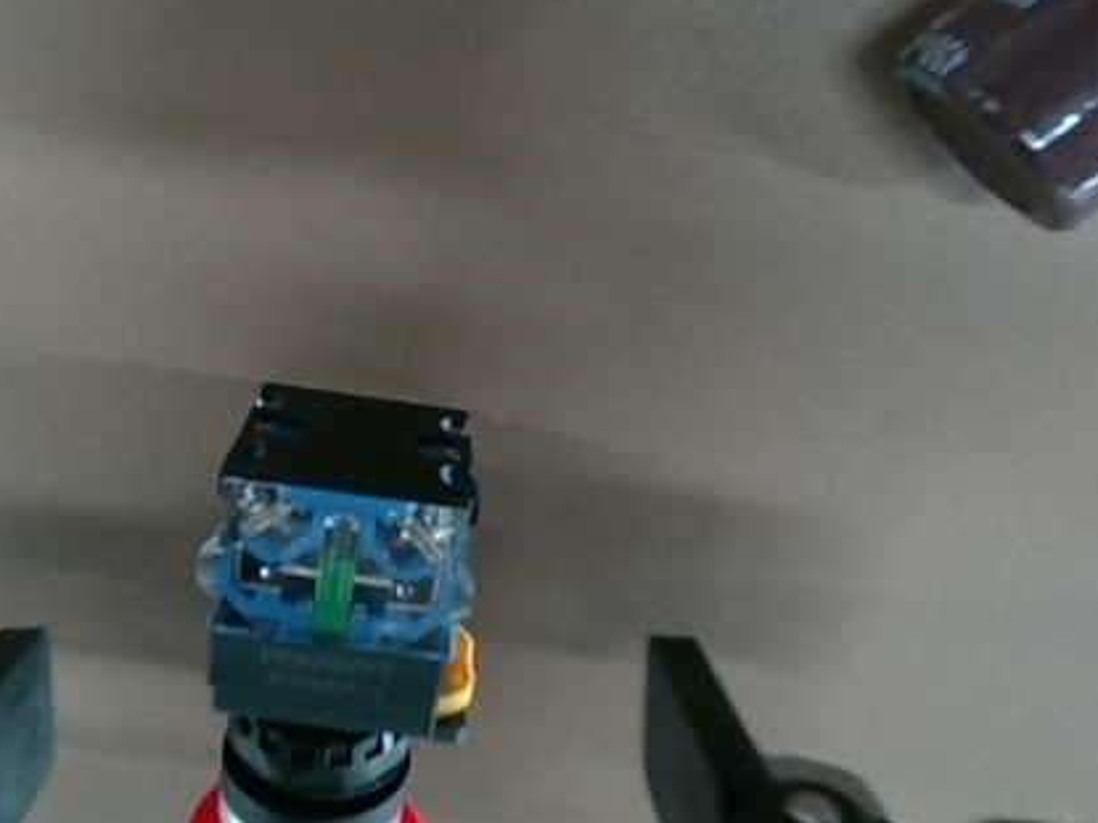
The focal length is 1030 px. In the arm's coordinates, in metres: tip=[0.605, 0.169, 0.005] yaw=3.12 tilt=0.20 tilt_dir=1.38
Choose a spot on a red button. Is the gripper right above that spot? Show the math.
Red button: pixel (334, 633)
Spot straight below the gripper: (357, 660)
Error right in the picture ≈ 0.001 m
Error up in the picture ≈ 0.023 m
Picture right, in the arm's axes = (cos(yaw), sin(yaw)) = (cos(3.12), sin(3.12)) = (-1.000, 0.022)
Picture up, in the arm's axes = (-sin(yaw), cos(yaw)) = (-0.022, -1.000)
Move = error right × picture right + error up × picture up = 0.001 × (-1.000, 0.022) + 0.023 × (-0.022, -1.000) = (-0.002, -0.023) m
Target = tip + move = (0.605, 0.169) + (-0.002, -0.023) = (0.603, 0.146) m
Distance to move = √((-0.002)² + (-0.023)²) = 0.023 m
Lined up (within 0.02 m)? 0.023 ≥ 0.02, so no
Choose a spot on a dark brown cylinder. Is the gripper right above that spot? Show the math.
Dark brown cylinder: pixel (1094, 46)
Spot straight below the gripper: (357, 660)
Error right in the picture ≈ 0.087 m
Error up in the picture ≈ 0.098 m
Picture right, in the arm's axes = (cos(yaw), sin(yaw)) = (cos(3.12), sin(3.12)) = (-1.000, 0.022)
Picture up, in the arm's axes = (-sin(yaw), cos(yaw)) = (-0.022, -1.000)
Move = error right × picture right + error up × picture up = 0.087 × (-1.000, 0.022) + 0.098 × (-0.022, -1.000) = (-0.089, -0.096) m
Target = tip + move = (0.605, 0.169) + (-0.089, -0.096) = (0.516, 0.073) m
Distance to move = √((-0.089)² + (-0.096)²) = 0.131 m
Lined up (within 0.02 m)? 0.131 ≥ 0.02, so no
